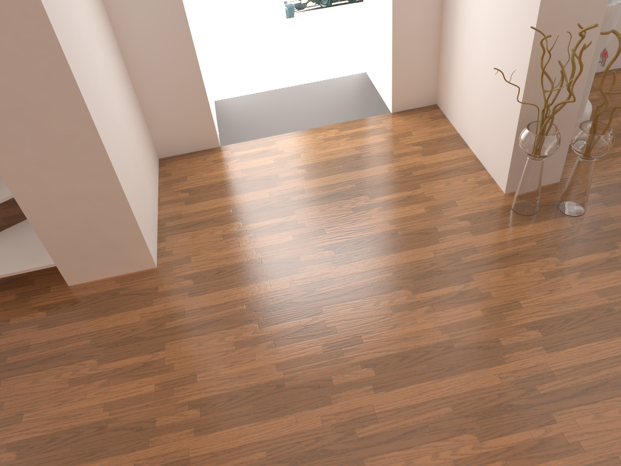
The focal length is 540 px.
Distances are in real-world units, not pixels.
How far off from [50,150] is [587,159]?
2647 mm

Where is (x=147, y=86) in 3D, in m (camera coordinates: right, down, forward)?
(-1.07, -0.96, 3.52)

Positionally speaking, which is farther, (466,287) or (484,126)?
(484,126)

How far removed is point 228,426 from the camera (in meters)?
2.32

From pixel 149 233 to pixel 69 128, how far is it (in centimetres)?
82

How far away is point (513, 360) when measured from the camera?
7.92 feet

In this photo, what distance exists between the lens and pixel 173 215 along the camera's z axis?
3.40 m

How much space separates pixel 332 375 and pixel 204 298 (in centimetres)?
84

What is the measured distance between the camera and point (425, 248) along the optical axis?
297 centimetres

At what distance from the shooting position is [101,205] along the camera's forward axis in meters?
2.73

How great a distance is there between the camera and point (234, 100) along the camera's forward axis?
4494mm

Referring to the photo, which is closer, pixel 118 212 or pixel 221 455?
pixel 221 455

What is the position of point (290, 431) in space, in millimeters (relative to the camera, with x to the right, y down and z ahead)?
(-86, 838, 2275)

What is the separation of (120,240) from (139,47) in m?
1.28

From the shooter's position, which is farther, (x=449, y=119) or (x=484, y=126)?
(x=449, y=119)

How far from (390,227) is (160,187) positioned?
1594 mm

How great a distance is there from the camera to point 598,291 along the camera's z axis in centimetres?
264

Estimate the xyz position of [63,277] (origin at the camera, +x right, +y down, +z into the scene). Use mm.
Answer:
(-1374, 248, 2991)

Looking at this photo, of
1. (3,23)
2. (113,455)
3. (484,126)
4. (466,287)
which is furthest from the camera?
(484,126)

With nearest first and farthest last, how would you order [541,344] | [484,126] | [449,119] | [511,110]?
[541,344]
[511,110]
[484,126]
[449,119]

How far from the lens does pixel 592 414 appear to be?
2196 millimetres

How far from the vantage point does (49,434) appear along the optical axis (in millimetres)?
2377

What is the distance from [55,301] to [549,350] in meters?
2.55
